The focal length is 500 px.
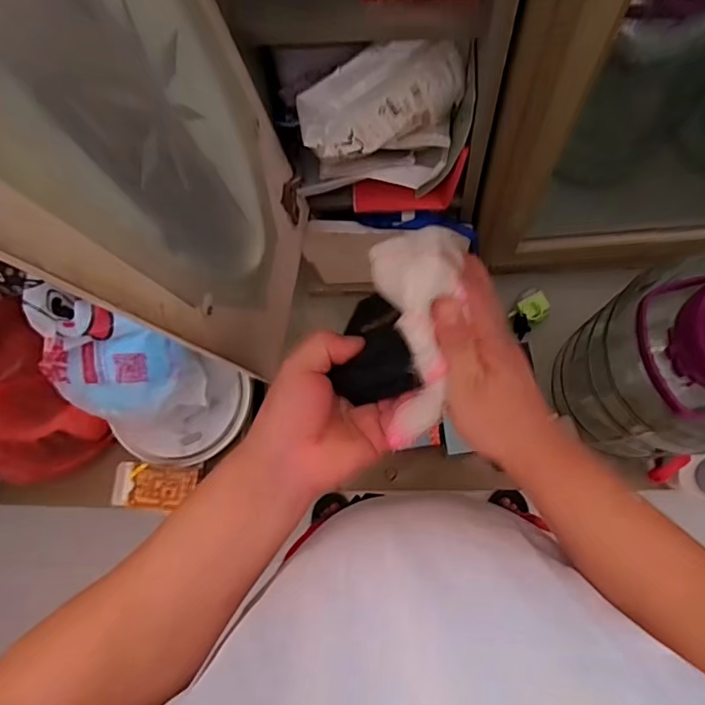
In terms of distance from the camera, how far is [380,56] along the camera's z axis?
465mm

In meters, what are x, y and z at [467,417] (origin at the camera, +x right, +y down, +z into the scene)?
(0.074, 0.042, 0.312)

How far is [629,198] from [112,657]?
2.860 ft

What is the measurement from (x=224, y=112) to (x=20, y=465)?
20.92 inches

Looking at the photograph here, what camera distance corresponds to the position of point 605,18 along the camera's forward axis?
35.6 centimetres

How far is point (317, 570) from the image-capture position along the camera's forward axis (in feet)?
0.949

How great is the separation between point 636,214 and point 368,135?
20.70 inches

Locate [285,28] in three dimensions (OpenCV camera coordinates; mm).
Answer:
(-56, -280, 472)

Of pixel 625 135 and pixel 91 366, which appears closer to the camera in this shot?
pixel 91 366

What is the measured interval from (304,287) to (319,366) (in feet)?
1.636

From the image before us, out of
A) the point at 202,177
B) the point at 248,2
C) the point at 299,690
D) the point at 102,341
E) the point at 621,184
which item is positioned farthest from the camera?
the point at 621,184

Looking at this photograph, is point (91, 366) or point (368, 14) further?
point (91, 366)

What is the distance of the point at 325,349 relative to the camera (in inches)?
13.93

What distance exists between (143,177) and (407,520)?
0.261m

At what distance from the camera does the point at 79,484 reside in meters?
0.769

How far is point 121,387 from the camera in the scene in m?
0.560

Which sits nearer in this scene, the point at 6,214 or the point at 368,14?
the point at 6,214

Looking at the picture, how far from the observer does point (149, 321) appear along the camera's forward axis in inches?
12.86

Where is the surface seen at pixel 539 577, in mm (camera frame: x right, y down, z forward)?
(108, 129, 269)

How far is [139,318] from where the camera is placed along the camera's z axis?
0.317 m

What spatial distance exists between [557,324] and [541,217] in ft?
0.568

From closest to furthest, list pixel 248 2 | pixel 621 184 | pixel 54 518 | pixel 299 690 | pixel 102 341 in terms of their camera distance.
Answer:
1. pixel 299 690
2. pixel 248 2
3. pixel 102 341
4. pixel 621 184
5. pixel 54 518

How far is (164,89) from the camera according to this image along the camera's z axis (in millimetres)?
313
